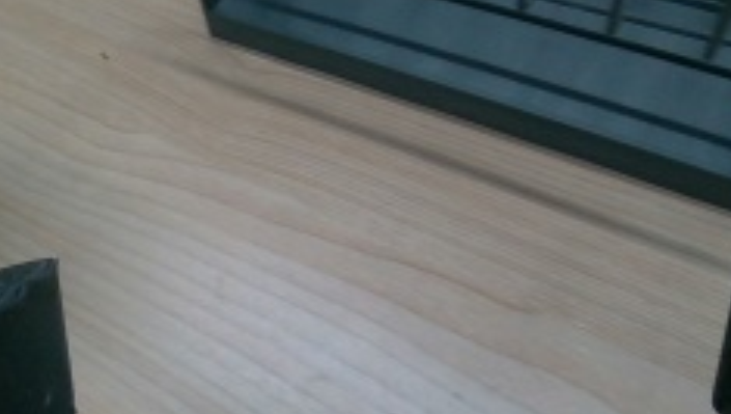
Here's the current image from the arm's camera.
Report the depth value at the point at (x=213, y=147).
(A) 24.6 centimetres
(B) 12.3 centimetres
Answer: A
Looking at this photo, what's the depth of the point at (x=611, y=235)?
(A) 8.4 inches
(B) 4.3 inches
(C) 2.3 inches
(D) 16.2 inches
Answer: A
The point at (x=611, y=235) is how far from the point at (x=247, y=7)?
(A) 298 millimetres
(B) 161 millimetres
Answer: B
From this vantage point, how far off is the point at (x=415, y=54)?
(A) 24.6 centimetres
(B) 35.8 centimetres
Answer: A
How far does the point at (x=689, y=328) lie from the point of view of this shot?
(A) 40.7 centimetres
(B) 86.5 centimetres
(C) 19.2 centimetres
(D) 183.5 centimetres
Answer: C
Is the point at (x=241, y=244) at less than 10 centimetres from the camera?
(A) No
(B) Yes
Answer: A
